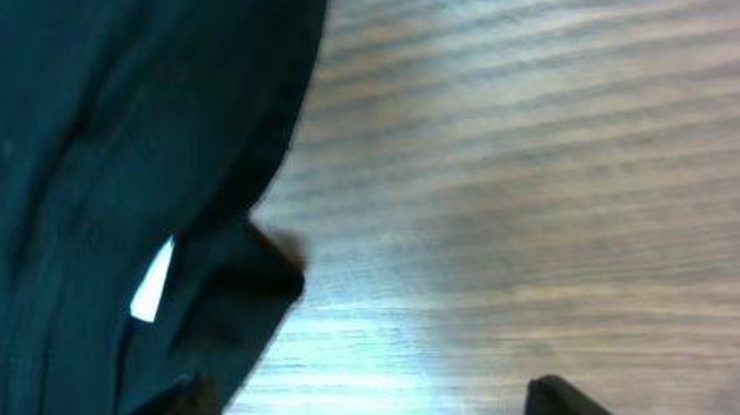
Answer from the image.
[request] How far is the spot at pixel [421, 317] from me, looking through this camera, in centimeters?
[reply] The depth is 20.5 cm.
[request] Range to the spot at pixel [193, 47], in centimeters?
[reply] Looks like 16.8 cm.
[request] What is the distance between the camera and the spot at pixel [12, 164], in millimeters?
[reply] Roughly 179 mm.
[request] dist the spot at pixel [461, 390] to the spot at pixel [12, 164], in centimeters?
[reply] Looks like 18.2 cm.
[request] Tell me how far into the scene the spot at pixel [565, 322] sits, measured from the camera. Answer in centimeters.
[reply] Roughly 20.7 cm.
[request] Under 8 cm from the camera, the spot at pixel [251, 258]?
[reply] No
